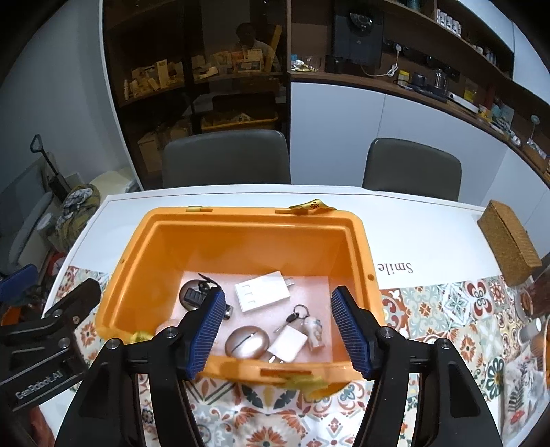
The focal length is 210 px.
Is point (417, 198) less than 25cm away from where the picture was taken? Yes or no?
No.
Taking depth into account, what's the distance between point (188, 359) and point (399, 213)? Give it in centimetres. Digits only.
54.5
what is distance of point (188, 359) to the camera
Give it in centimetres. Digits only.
6.4
